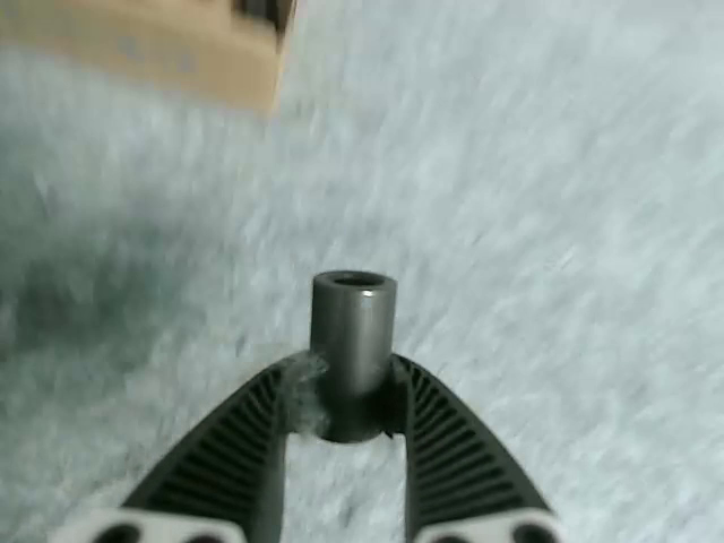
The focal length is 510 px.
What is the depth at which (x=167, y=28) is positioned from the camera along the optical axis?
202 mm

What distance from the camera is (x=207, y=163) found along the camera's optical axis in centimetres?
24.3

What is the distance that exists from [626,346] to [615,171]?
110mm

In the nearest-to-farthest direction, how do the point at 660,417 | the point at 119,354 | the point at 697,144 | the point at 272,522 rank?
the point at 272,522 → the point at 119,354 → the point at 660,417 → the point at 697,144

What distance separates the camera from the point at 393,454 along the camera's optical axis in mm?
231

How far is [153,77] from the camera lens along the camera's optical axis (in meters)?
0.236

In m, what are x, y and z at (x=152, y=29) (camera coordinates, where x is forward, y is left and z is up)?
(0.205, 0.090, 0.097)

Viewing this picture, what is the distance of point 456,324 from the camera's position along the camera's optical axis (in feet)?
0.849

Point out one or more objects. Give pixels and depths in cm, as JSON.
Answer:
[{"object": "sleeve", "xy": [353, 322], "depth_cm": 11.0}]

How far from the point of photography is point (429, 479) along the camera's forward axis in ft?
0.296

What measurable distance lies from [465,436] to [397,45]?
0.833 ft

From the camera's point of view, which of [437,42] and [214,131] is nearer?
[214,131]

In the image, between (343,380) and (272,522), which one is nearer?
(272,522)

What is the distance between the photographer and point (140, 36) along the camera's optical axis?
0.210m

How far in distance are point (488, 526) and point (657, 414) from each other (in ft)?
0.800

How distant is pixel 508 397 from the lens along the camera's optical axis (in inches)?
10.05

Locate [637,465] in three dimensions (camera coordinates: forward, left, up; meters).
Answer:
(0.263, -0.134, -0.099)

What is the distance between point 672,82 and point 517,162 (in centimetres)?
15.3
